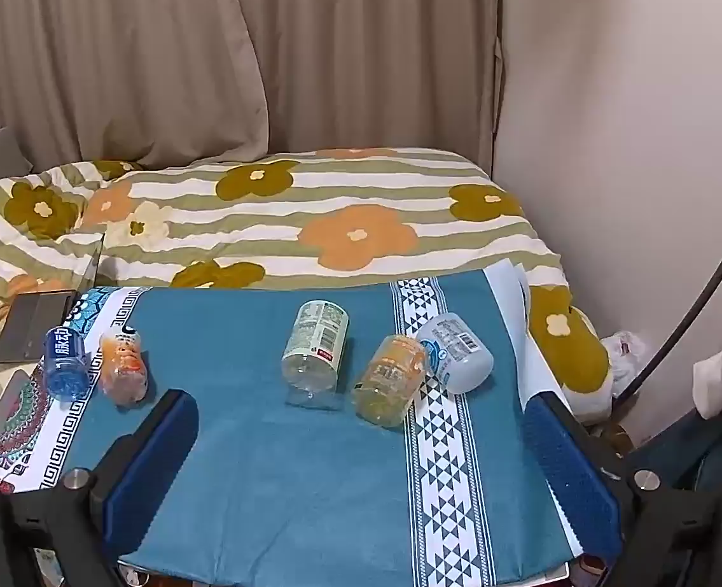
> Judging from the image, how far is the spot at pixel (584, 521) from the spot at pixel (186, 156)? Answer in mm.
approx. 1676 mm
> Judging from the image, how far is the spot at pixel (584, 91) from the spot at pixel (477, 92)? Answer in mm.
approx. 622 mm
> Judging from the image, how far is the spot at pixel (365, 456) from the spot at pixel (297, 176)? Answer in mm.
approx. 1004 mm
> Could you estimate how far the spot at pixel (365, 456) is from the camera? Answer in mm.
approx. 362 mm
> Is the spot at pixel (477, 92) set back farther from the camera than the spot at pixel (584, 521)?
yes
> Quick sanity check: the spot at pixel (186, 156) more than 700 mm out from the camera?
yes
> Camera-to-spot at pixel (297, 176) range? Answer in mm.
approx. 1189 mm
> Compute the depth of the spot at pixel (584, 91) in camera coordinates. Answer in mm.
approx. 820 mm
